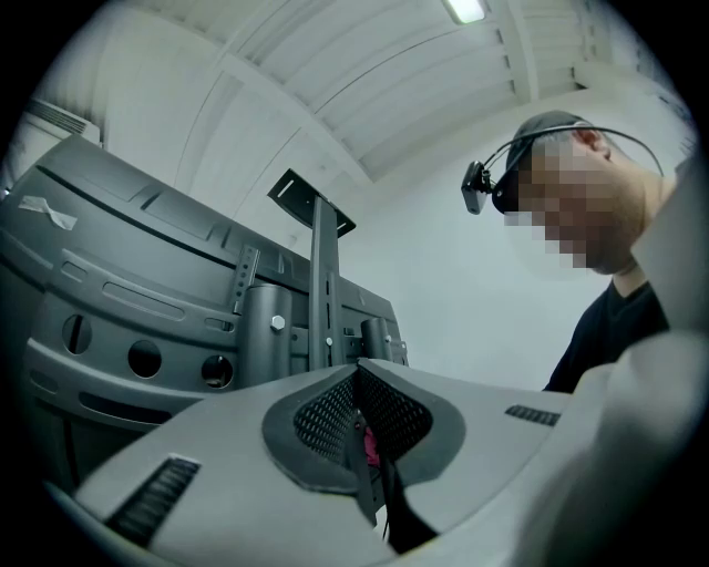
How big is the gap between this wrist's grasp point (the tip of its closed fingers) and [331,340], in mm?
149

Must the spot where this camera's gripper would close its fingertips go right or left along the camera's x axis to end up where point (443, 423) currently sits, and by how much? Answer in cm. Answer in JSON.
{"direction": "right", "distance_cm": 2.4}

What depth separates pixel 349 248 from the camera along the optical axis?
1250mm

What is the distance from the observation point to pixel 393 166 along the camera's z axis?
1.202 m

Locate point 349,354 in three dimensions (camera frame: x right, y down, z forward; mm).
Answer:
(-11, 125, 277)

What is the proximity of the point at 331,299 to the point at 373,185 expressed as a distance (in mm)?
1328

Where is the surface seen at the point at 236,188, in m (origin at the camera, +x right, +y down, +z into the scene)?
(-1.123, -0.894, 1.256)

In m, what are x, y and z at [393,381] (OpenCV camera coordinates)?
(0.020, 0.052, 0.079)

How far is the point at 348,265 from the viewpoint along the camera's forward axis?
1.213m

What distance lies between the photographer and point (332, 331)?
25.7 cm

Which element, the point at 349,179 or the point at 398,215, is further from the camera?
the point at 349,179

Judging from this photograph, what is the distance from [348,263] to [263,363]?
1.116 metres

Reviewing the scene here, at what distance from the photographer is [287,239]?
195.5 cm

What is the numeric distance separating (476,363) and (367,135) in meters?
1.639

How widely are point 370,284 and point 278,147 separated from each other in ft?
4.237

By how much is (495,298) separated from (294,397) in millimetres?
843

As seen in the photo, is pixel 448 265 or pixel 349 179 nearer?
pixel 448 265

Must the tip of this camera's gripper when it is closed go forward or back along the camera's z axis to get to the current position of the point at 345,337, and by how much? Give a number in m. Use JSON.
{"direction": "forward", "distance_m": 0.175}

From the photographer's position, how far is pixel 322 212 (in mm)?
373

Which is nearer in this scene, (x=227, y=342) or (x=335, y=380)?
(x=335, y=380)

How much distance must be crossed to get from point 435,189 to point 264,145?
1327 millimetres

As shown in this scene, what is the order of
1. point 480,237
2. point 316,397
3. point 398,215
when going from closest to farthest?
point 316,397, point 480,237, point 398,215

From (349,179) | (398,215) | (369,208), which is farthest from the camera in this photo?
(349,179)

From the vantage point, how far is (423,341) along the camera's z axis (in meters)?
0.756

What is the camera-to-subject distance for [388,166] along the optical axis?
4.067 ft

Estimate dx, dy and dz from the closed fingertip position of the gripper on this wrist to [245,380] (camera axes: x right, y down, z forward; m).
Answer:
(-0.105, 0.032, 0.009)

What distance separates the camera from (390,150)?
3.851 feet
